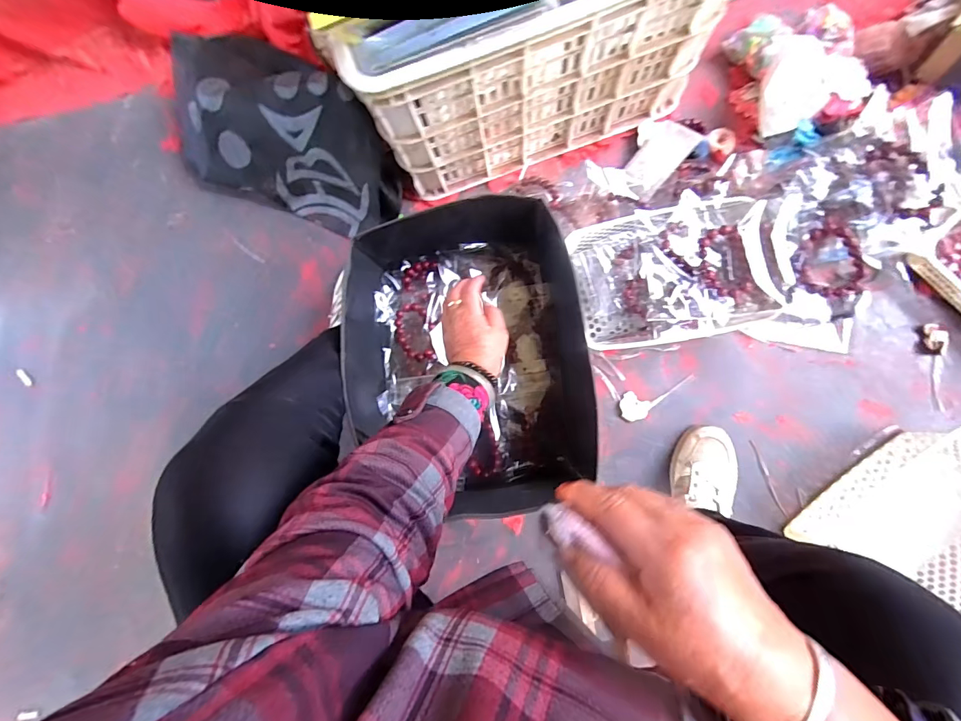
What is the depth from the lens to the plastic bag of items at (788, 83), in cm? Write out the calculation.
Opposite edges: (757, 18), (809, 144)
True span across the line of sight ≈ 21.9 cm
Span in pixels = √((809 − 757)² + (144 − 18)²) = 136 px
Focal length ≈ 410 px
Distance from the camera = focal length × true span ÷ span in pixels = 410 × 21.9 ÷ 136 = 66.0 cm
